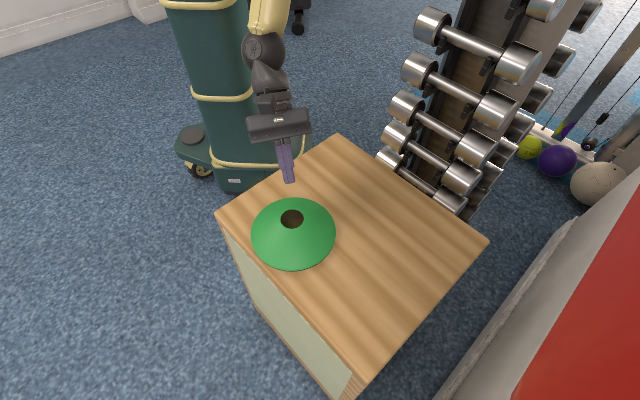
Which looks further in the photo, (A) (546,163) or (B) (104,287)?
(A) (546,163)

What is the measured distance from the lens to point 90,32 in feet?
8.11

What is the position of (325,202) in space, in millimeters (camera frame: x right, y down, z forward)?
(13, 6, 756)

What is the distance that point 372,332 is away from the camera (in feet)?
1.92

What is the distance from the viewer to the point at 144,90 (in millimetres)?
2050

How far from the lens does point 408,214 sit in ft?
2.42

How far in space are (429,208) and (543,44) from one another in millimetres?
388

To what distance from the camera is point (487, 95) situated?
2.140 ft

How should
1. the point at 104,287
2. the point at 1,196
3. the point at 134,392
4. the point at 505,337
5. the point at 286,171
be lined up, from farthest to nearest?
the point at 1,196, the point at 104,287, the point at 134,392, the point at 505,337, the point at 286,171

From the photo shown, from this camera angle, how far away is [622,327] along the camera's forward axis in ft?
0.22

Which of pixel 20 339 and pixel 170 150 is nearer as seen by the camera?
pixel 20 339

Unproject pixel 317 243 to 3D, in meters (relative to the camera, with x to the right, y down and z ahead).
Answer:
(-0.005, 0.089, 0.665)

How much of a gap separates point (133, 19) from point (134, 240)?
212.0 cm

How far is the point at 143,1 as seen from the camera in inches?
96.49

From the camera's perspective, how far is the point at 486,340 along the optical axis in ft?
3.49

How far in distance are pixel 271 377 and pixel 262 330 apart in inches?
6.30

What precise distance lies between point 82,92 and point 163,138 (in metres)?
0.74

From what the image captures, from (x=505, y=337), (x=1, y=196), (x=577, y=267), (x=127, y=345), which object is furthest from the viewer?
(x=1, y=196)

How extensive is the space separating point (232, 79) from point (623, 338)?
1.13 metres

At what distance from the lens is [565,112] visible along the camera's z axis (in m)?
1.98

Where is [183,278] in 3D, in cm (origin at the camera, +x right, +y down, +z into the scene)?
(-54.9, 31.6, 131.3)

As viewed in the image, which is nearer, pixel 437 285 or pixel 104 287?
pixel 437 285

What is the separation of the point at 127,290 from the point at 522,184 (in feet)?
6.08
